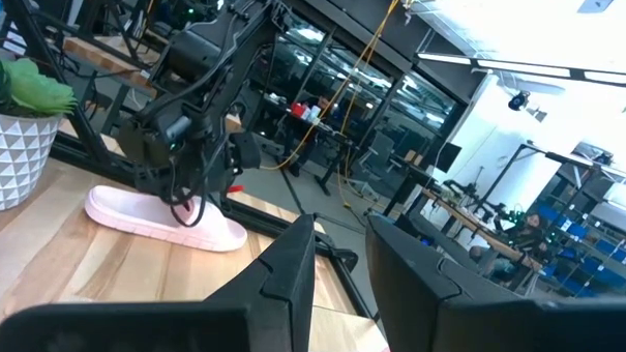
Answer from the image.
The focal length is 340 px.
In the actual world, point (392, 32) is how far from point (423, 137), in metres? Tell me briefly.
Best guess: 1.58 m.

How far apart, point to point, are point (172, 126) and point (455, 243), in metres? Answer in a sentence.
That's roughly 3.63 m.

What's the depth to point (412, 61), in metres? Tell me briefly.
4.74 m, roughly.

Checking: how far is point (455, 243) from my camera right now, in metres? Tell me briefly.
Roughly 3.52 m from the viewpoint.

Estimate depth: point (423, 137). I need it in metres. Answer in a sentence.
It's roughly 5.06 m from the lens.

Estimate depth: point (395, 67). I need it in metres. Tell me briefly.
Depth: 4.73 m.

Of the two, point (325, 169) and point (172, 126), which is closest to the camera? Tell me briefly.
Closer: point (172, 126)

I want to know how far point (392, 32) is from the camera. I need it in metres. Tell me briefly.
Estimated at 4.60 m.

